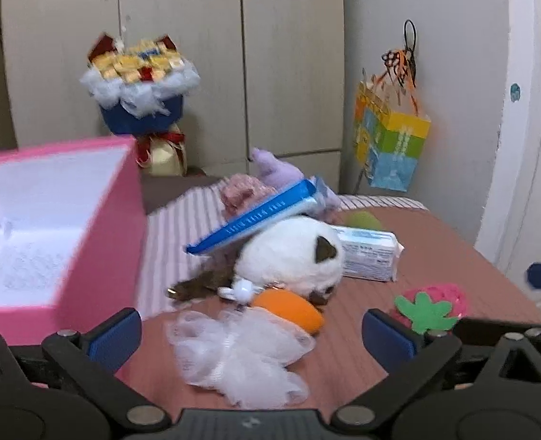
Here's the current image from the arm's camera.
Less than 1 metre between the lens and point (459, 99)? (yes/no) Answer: Yes.
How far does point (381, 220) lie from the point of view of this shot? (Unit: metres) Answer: Its depth is about 0.440 metres.
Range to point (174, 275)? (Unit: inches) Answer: Maybe 12.7 inches.
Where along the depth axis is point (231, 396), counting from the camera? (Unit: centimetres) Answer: Its depth is about 18.7 centimetres.
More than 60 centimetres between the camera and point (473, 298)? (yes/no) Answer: No.
